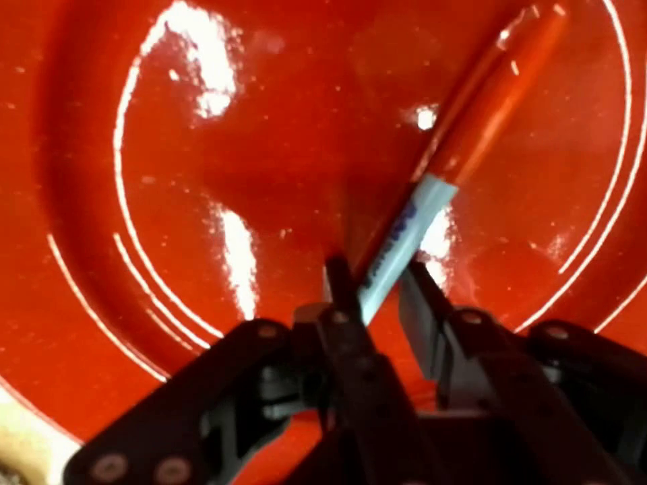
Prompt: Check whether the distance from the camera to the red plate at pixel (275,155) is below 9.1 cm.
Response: no

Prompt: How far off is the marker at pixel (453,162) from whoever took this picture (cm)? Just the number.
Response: 14.8

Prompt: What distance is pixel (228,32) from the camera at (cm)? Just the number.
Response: 12.9

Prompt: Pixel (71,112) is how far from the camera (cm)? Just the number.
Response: 13.0

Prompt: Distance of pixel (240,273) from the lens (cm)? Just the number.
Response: 16.4

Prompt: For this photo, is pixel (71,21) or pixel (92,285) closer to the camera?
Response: pixel (71,21)

